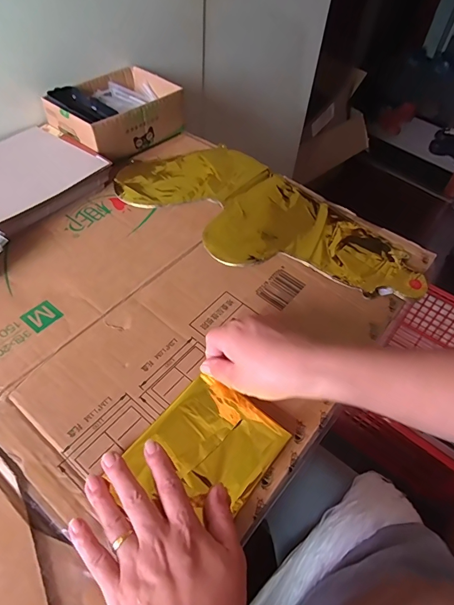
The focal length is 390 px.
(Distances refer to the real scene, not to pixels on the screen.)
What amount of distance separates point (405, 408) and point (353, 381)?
0.050 metres

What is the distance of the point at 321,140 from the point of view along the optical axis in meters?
1.750

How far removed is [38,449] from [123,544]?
4.60 inches

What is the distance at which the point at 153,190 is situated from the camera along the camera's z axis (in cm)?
58.1

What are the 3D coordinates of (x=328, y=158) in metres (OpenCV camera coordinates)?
(0.464, -0.660, 1.798)

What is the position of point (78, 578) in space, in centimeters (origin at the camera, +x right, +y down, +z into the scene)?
(-11.1, 20.7, 29.6)

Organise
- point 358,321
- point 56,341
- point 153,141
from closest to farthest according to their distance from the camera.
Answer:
point 56,341 → point 358,321 → point 153,141

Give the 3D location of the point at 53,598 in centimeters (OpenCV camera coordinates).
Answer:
(-12.6, 21.4, 28.5)

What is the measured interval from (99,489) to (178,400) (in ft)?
0.327

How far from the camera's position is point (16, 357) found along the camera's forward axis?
39.7cm

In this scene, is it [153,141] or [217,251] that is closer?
[217,251]

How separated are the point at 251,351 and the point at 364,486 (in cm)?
34.0

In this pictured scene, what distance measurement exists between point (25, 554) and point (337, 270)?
0.427 m

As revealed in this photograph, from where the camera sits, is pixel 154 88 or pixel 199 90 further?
pixel 199 90

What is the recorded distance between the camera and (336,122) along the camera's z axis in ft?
5.781

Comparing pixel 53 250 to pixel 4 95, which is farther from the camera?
pixel 4 95

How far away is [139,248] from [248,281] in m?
0.150

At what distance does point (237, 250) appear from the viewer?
1.656ft

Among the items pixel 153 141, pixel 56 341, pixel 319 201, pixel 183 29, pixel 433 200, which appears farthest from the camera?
pixel 433 200

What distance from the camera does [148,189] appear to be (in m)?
0.582

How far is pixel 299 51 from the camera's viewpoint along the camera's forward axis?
4.468ft

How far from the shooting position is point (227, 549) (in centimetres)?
29.2

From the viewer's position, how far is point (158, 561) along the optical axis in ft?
0.897
